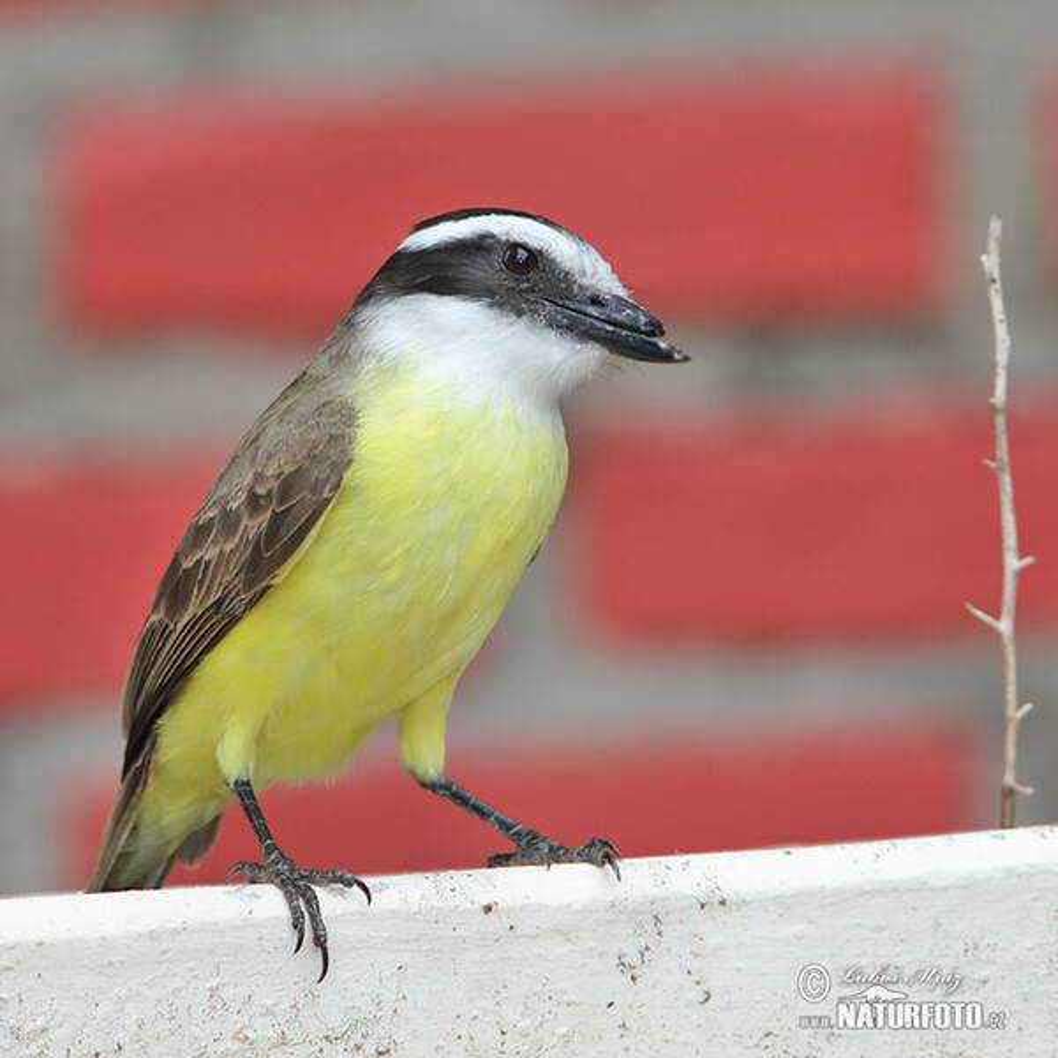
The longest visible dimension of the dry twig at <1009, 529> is eleven centimetres.
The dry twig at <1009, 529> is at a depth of fifty-four centimetres.
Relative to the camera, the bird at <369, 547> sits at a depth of fifty-nine centimetres.
